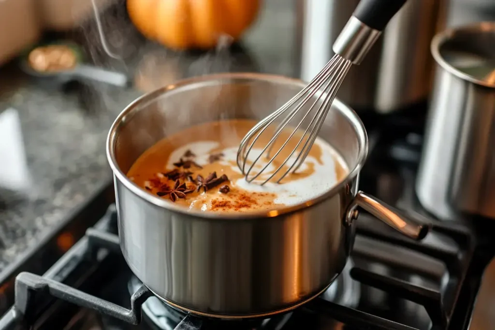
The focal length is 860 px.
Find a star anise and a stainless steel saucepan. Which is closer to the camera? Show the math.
Star anise: pixel (176, 191), depth ≈ 64.1 cm
Stainless steel saucepan: pixel (238, 241), depth ≈ 54.0 cm
Depths: 54.0 < 64.1
Closer to the camera: stainless steel saucepan
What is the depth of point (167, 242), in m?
0.55
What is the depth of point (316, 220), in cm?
55.3
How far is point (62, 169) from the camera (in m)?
0.79
